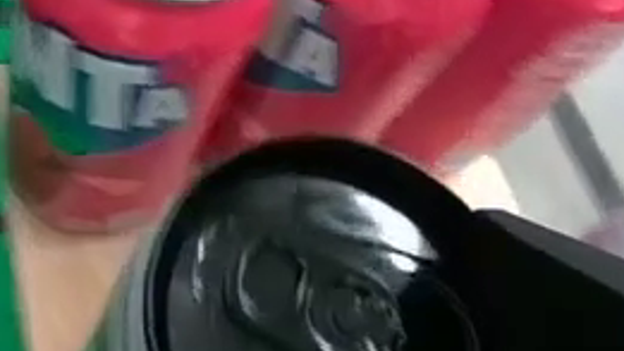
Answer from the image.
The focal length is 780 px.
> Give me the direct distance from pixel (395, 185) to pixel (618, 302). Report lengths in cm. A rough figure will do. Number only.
4
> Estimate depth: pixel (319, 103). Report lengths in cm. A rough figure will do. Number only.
22
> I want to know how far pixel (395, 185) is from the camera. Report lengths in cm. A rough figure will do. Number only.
12
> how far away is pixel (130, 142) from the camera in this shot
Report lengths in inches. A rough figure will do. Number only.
8
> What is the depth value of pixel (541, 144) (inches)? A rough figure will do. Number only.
66
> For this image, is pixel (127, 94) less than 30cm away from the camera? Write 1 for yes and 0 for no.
1
